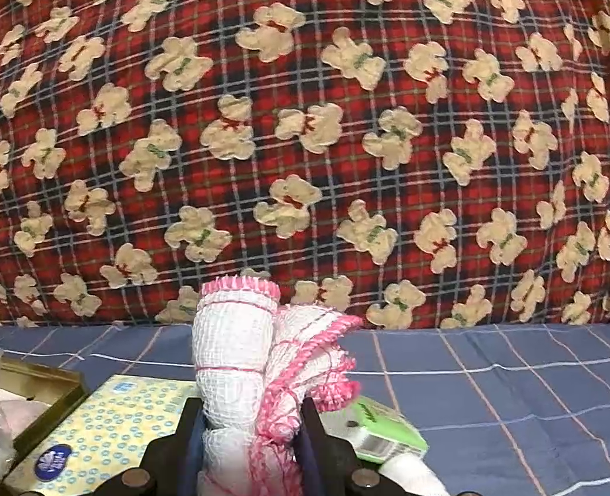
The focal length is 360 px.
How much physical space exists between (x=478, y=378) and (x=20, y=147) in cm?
62.5

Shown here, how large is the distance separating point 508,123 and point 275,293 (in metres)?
0.439

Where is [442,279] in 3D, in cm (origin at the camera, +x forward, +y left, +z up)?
(44.4, -17.9, -3.5)

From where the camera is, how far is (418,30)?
377mm

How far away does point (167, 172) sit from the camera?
0.392m

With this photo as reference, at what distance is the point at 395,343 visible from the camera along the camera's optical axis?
407mm

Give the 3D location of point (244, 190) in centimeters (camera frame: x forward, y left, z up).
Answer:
(40.5, 6.7, 6.6)

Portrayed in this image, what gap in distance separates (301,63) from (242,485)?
40.3 centimetres

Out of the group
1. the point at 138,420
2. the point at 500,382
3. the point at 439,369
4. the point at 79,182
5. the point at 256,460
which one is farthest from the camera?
the point at 79,182

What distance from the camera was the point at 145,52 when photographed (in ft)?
1.166

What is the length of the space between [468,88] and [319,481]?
46.7 cm

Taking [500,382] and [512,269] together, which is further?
[512,269]

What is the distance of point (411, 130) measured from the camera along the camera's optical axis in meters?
0.403

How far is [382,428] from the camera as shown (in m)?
0.191

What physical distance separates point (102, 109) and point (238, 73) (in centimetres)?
16.8

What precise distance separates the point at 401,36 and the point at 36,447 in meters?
0.521

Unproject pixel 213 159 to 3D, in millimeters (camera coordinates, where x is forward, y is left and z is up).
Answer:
(393, 100, 102)

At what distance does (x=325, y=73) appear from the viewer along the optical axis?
38.2 cm

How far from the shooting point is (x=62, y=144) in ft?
1.214

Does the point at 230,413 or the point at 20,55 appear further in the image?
the point at 20,55

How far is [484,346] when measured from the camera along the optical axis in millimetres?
390

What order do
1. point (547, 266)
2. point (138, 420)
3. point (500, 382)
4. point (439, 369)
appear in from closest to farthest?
point (138, 420) → point (500, 382) → point (439, 369) → point (547, 266)

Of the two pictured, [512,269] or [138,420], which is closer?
[138,420]
